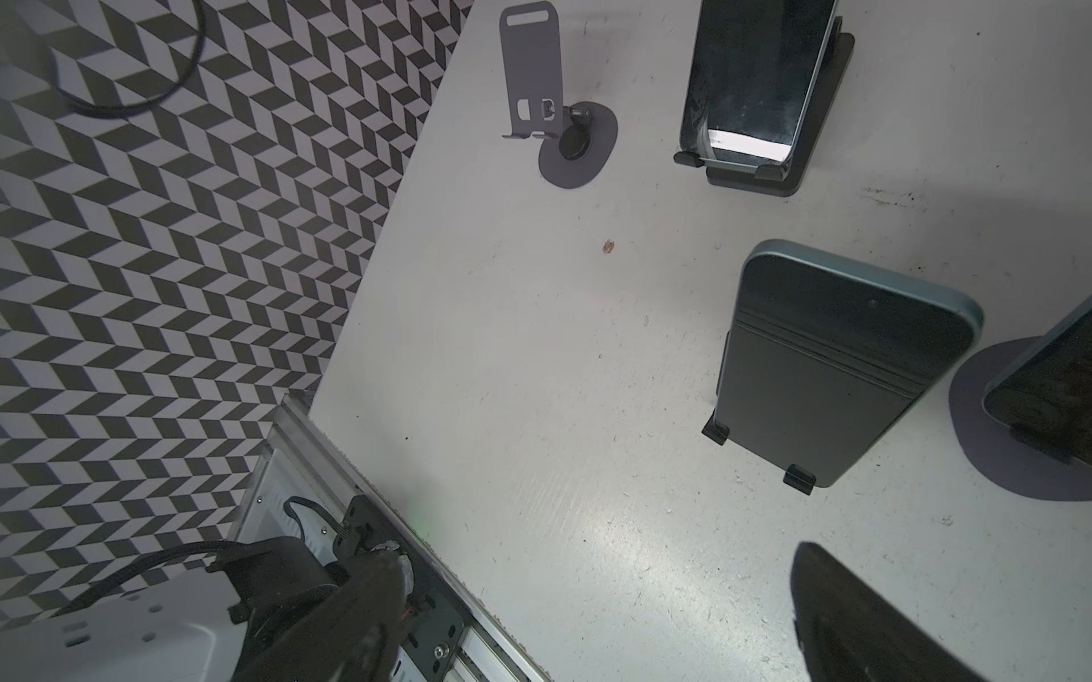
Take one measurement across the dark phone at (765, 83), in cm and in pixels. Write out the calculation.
Real span ≈ 6.9 cm
Edge pixels: (691, 71), (813, 92)
Span in pixels = √((813 - 691)² + (92 - 71)²) = 124 px
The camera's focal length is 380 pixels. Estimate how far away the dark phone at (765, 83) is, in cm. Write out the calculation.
Depth = focal length · real span / span in pixels = 380 · 6.9 / 124 = 21.1 cm
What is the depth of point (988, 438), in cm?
21.5
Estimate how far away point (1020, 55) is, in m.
0.23
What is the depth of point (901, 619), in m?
0.07
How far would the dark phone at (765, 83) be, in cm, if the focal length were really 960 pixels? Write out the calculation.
Depth = focal length · real span / span in pixels = 960 · 6.9 / 124 = 53.4 cm
